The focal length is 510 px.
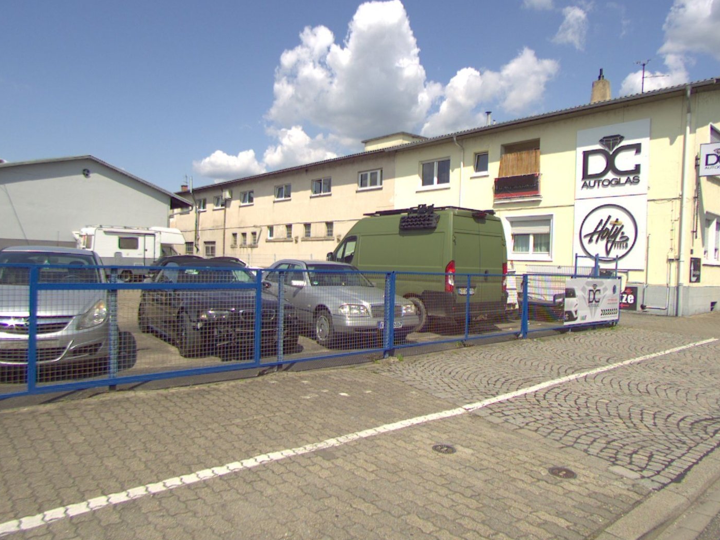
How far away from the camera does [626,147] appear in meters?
18.7

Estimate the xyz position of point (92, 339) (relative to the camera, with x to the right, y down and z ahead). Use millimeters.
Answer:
(-2986, 751, 5601)

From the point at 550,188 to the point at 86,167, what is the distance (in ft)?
86.8

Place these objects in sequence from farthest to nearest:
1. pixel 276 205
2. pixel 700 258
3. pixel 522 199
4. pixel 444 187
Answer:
pixel 276 205
pixel 444 187
pixel 522 199
pixel 700 258

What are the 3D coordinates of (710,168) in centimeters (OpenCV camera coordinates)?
(1118, -314, 1700)

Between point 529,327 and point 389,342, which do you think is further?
point 529,327

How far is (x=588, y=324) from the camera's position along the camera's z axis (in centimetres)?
1340

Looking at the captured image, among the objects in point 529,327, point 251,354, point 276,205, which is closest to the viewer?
point 251,354

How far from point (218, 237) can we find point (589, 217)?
2899 centimetres

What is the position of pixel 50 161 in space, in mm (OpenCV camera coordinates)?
(-18200, -6111, 29400)

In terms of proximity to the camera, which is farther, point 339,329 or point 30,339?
point 339,329

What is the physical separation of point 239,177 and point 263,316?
3138cm

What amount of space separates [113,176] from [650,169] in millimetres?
29124

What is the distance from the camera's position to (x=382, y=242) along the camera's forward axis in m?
11.7

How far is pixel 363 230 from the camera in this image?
12.2m

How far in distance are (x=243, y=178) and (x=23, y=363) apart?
3172cm

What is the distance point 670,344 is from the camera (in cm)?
1039

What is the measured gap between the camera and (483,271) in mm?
10883

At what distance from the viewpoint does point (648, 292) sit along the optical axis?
59.3 feet

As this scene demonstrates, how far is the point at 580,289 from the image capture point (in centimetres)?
1194

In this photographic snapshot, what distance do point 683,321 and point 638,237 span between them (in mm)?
3856

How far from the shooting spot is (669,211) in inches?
697

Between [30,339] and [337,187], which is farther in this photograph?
[337,187]
